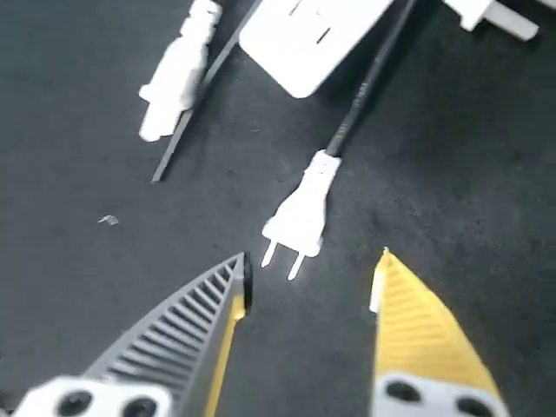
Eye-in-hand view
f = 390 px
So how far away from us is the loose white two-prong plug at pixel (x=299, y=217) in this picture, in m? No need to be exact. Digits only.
0.17
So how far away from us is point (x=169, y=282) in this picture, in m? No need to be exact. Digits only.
0.21
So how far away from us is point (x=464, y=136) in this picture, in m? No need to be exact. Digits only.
0.14
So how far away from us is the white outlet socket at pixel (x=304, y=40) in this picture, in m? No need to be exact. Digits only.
0.13
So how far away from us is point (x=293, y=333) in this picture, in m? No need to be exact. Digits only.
0.20
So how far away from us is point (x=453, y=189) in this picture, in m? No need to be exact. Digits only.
0.15
